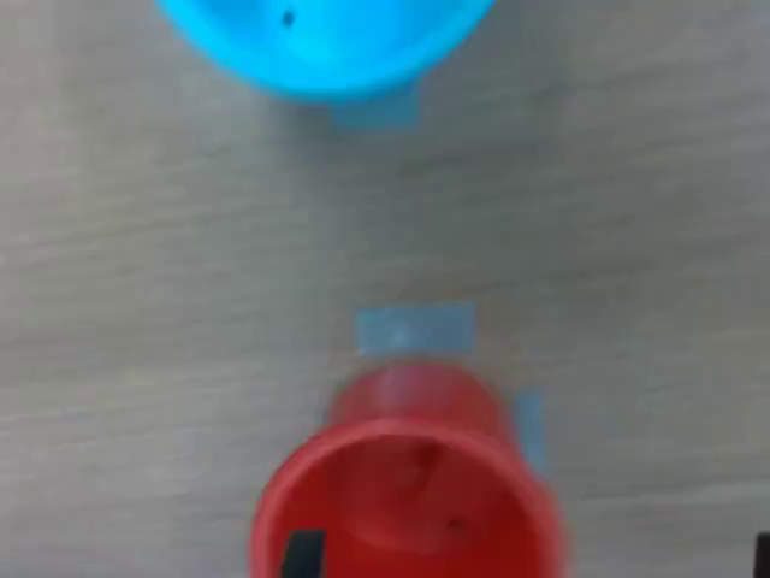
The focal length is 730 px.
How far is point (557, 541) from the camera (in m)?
0.217
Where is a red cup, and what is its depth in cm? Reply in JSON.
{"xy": [418, 487], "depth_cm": 29.2}
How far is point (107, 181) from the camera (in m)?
0.277
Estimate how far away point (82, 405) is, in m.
0.303
